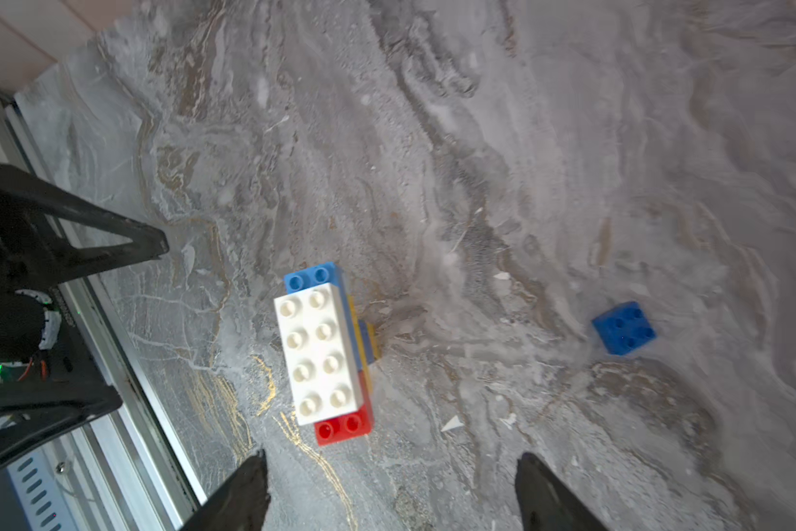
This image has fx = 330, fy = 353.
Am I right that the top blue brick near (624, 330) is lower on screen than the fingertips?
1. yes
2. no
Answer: 2. no
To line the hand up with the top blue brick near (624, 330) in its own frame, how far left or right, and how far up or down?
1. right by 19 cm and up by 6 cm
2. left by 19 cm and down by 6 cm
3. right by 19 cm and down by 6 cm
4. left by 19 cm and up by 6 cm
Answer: 3. right by 19 cm and down by 6 cm
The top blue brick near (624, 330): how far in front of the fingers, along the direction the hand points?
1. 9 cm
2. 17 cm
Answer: 2. 17 cm
